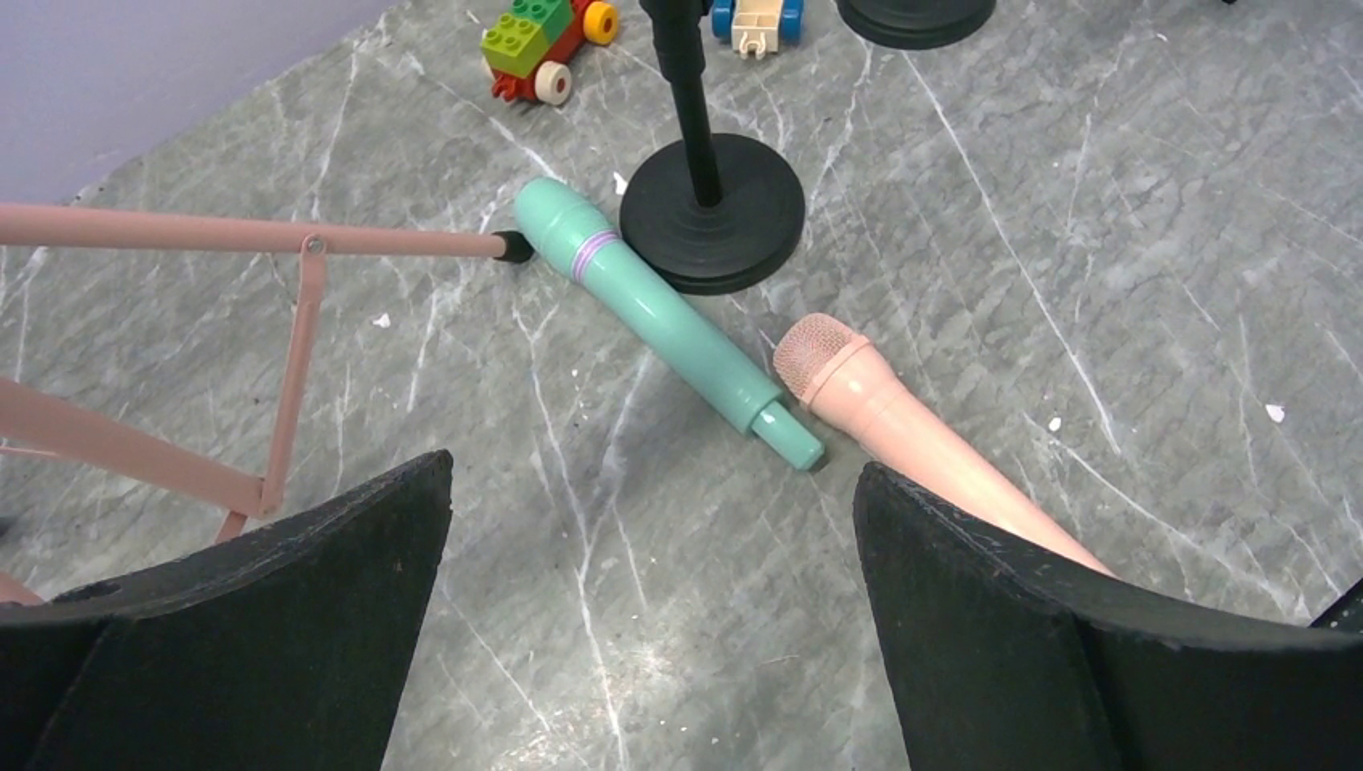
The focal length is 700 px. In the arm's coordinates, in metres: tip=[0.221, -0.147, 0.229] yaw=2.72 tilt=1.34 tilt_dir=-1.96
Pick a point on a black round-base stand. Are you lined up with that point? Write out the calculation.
Black round-base stand: at (722, 244)
Spot straight below the gripper: (721, 613)
Offset right in the picture ≈ 0.005 m
Offset up in the picture ≈ 0.207 m
Picture right, in the arm's axes = (cos(yaw), sin(yaw)) = (cos(2.72), sin(2.72)) = (-0.912, 0.409)
Picture up, in the arm's axes = (-sin(yaw), cos(yaw)) = (-0.409, -0.912)
Move = offset right × picture right + offset up × picture up = 0.005 × (-0.912, 0.409) + 0.207 × (-0.409, -0.912) = (-0.089, -0.187) m
Target = tip + move = (0.221, -0.147) + (-0.089, -0.187) = (0.132, -0.334) m
Length of the move = √((-0.089)² + (-0.187)²) = 0.207 m
Lined up (within 0.02 m)? 0.207 ≥ 0.02, so no
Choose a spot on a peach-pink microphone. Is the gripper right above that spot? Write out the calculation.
Peach-pink microphone: at (834, 370)
Spot straight below the gripper: (721, 613)
Offset right in the picture ≈ 0.060 m
Offset up in the picture ≈ 0.107 m
Picture right, in the arm's axes = (cos(yaw), sin(yaw)) = (cos(2.72), sin(2.72)) = (-0.912, 0.409)
Picture up, in the arm's axes = (-sin(yaw), cos(yaw)) = (-0.409, -0.912)
Move = offset right × picture right + offset up × picture up = 0.060 × (-0.912, 0.409) + 0.107 × (-0.409, -0.912) = (-0.098, -0.073) m
Target = tip + move = (0.221, -0.147) + (-0.098, -0.073) = (0.123, -0.220) m
Length of the move = √((-0.098)² + (-0.073)²) = 0.122 m
Lined up (within 0.02 m)? 0.122 ≥ 0.02, so no
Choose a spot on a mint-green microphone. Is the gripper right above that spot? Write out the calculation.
Mint-green microphone: at (574, 240)
Spot straight below the gripper: (721, 613)
Offset right in the picture ≈ -0.079 m
Offset up in the picture ≈ 0.201 m
Picture right, in the arm's axes = (cos(yaw), sin(yaw)) = (cos(2.72), sin(2.72)) = (-0.912, 0.409)
Picture up, in the arm's axes = (-sin(yaw), cos(yaw)) = (-0.409, -0.912)
Move = offset right × picture right + offset up × picture up = -0.079 × (-0.912, 0.409) + 0.201 × (-0.409, -0.912) = (-0.010, -0.216) m
Target = tip + move = (0.221, -0.147) + (-0.010, -0.216) = (0.211, -0.363) m
Length of the move = √((-0.010)² + (-0.216)²) = 0.216 m
Lined up (within 0.02 m)? 0.216 ≥ 0.02, so no
